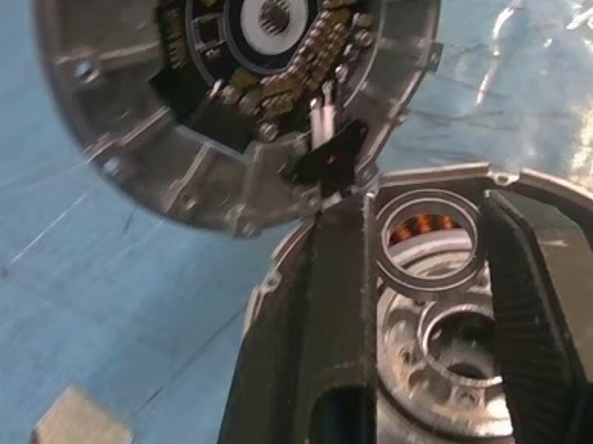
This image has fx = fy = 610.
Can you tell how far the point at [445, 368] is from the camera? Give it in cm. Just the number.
12.3
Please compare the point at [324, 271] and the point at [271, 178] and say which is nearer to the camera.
point at [324, 271]
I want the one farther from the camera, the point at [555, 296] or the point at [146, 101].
point at [146, 101]
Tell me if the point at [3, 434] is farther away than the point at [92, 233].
No.
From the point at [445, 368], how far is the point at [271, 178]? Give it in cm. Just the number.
5.4
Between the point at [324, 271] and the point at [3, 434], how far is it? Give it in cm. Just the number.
12.3
